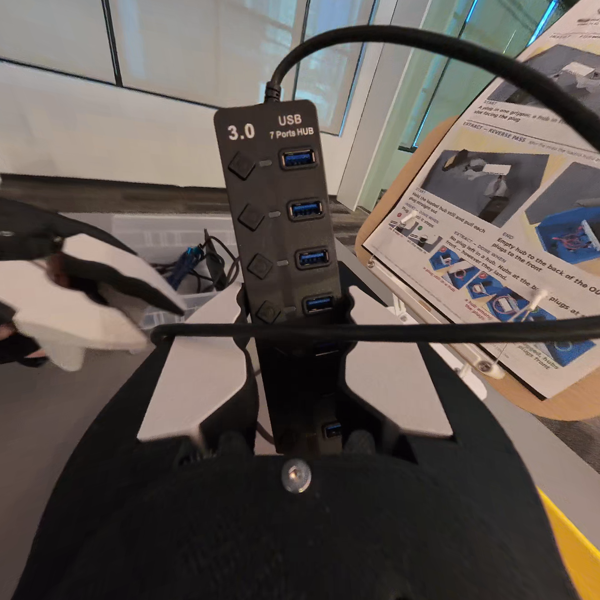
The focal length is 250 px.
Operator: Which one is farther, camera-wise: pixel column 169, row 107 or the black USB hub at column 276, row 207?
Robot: My answer is pixel column 169, row 107.
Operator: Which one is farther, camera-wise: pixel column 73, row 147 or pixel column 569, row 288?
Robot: My answer is pixel column 73, row 147.
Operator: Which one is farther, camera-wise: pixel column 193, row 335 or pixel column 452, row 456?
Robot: My answer is pixel column 193, row 335.
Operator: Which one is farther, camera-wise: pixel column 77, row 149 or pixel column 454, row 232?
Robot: My answer is pixel column 77, row 149.
